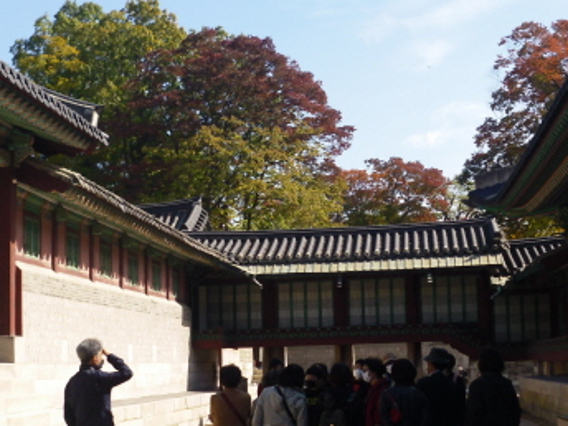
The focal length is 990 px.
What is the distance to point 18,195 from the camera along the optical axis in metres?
18.9

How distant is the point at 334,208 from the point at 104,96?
11876 mm

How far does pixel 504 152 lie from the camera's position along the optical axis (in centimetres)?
3758

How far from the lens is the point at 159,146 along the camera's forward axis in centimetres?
4356

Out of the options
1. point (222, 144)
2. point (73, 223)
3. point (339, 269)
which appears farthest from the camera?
point (222, 144)

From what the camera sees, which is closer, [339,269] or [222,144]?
[339,269]

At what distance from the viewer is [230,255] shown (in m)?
34.5

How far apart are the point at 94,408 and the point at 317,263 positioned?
24.5 metres

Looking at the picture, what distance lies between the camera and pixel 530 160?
1755 centimetres

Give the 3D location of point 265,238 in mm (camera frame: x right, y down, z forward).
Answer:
(-687, 934, 36187)

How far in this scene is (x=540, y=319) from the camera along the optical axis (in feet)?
105

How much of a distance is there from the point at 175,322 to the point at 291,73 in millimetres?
18336

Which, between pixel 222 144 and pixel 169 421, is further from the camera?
pixel 222 144

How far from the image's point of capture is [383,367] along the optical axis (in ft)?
31.7

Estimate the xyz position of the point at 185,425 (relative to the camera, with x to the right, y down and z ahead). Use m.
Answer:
(-2.34, 5.05, 23.69)

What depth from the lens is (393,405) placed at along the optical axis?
8656 millimetres

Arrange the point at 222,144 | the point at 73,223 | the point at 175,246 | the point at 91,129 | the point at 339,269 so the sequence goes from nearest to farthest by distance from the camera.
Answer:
1. the point at 91,129
2. the point at 73,223
3. the point at 175,246
4. the point at 339,269
5. the point at 222,144

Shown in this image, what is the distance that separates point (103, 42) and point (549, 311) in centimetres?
2605

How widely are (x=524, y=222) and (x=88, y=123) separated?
81.5 ft

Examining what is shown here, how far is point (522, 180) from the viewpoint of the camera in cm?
1928

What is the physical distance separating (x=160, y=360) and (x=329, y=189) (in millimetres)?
17472

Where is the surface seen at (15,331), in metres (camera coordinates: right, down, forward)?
(-4.74, 2.09, 17.75)

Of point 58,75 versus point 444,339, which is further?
point 58,75
